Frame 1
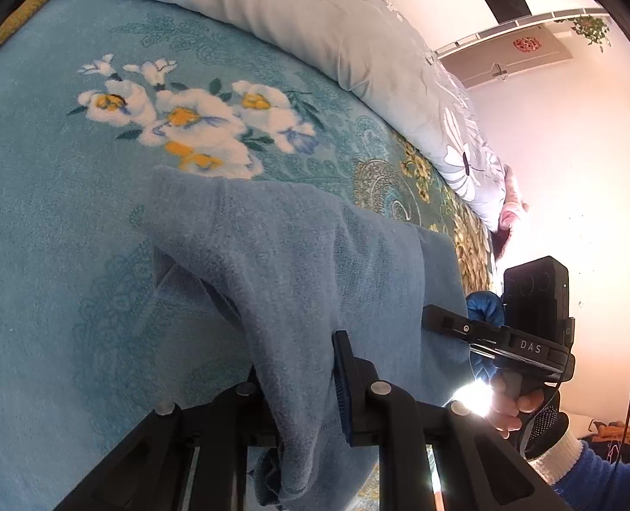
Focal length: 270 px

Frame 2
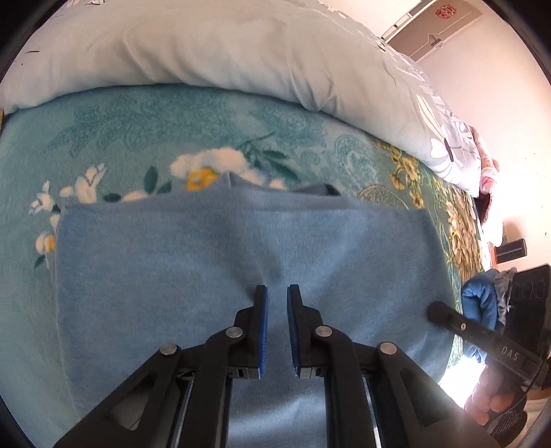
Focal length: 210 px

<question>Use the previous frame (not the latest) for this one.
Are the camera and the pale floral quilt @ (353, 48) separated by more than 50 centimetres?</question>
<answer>no</answer>
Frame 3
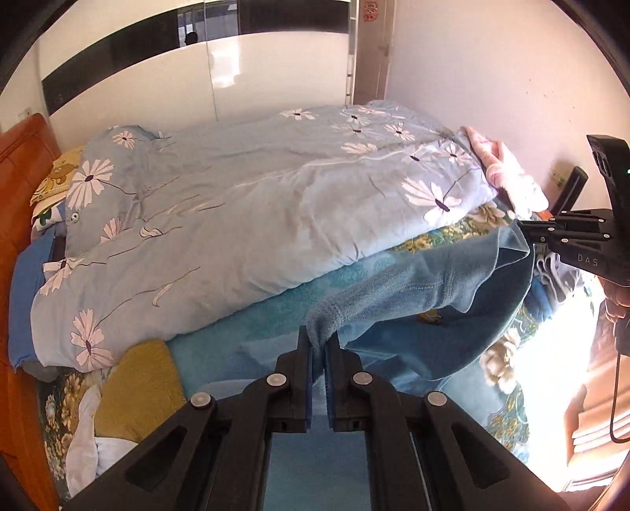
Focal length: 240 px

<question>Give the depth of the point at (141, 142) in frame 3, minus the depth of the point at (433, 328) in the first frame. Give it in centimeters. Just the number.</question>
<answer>59.6</answer>
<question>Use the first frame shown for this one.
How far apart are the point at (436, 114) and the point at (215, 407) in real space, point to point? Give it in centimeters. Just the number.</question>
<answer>53.0</answer>
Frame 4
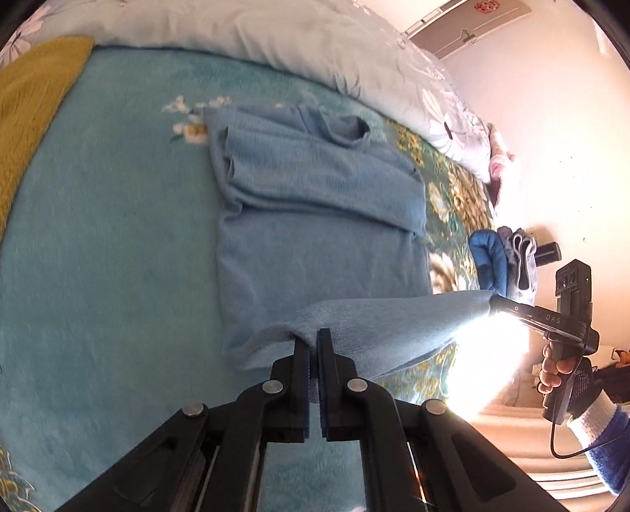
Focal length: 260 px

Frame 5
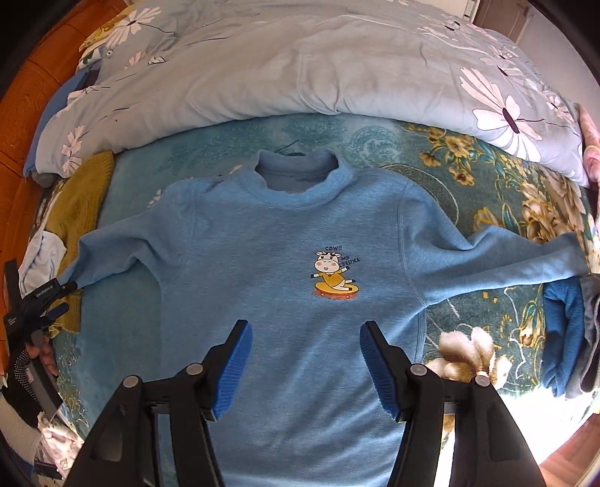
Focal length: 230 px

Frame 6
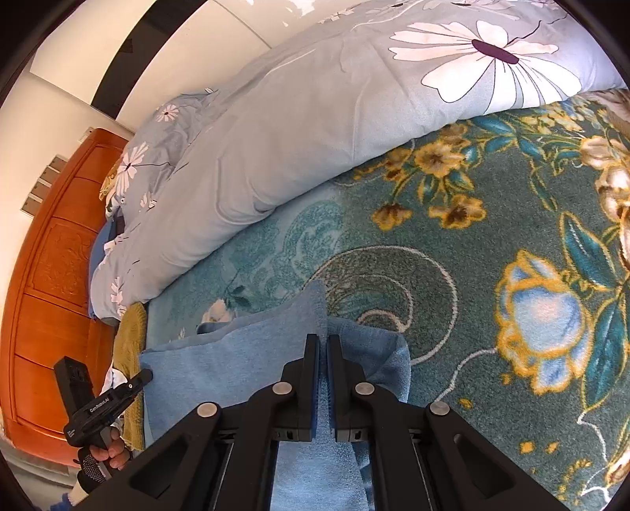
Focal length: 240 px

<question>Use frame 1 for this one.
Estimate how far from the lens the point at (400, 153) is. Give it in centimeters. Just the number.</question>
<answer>38.3</answer>
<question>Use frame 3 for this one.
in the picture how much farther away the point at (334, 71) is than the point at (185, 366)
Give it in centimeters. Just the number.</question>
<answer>89.9</answer>
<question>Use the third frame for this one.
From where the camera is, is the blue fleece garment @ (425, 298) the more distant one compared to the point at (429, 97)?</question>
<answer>no</answer>
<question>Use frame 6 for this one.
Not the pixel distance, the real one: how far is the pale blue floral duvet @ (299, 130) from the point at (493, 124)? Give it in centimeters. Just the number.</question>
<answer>19.1</answer>
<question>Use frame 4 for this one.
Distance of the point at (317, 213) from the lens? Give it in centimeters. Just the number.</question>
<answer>29.4</answer>
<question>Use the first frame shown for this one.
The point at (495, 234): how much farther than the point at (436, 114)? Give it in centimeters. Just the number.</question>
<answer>33.9</answer>
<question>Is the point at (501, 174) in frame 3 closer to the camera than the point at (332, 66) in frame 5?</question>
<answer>no</answer>
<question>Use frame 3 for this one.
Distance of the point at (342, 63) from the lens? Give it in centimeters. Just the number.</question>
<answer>125.3</answer>
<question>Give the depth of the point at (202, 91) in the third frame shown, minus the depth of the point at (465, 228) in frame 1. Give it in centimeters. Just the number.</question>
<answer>47.5</answer>
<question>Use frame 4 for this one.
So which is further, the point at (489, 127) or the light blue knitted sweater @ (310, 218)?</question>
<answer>point at (489, 127)</answer>
